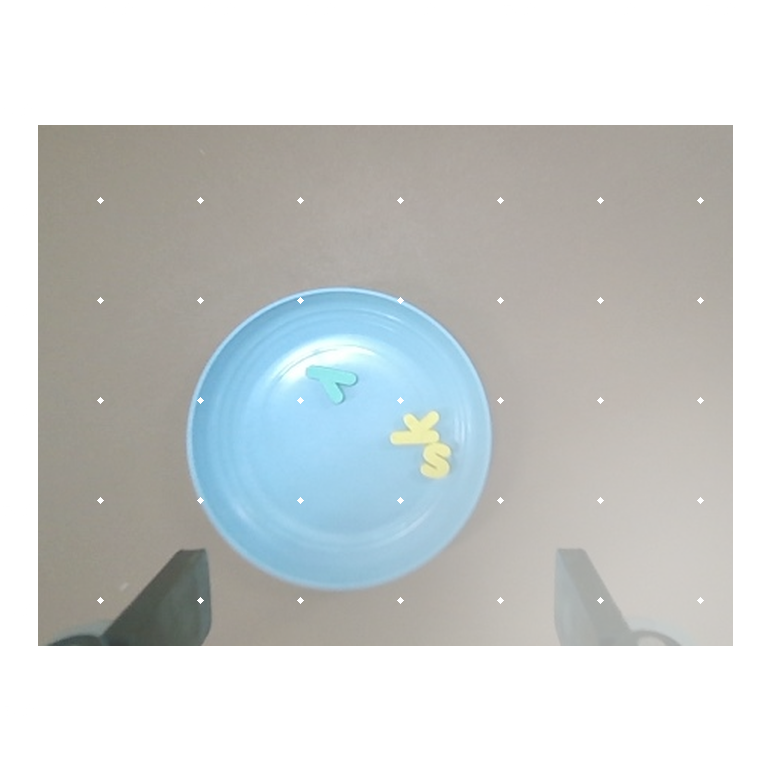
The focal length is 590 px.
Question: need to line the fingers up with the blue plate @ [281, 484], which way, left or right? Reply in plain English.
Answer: From what I can see, left.

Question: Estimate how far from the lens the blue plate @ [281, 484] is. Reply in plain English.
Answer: Approximately 15.7 in.

